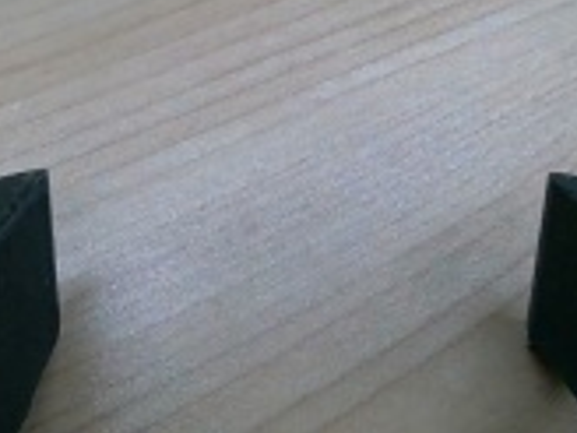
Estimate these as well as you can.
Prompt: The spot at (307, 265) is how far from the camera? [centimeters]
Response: 11.1 centimeters or so.

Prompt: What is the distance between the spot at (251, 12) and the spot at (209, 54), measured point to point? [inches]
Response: I get 0.5 inches.

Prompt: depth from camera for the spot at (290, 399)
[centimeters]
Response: The camera is 10.2 centimeters from the spot at (290, 399).

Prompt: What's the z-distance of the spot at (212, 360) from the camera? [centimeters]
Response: About 10.4 centimeters.

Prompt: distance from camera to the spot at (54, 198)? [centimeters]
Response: About 11.3 centimeters.

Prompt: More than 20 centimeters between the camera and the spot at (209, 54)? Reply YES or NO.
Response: NO

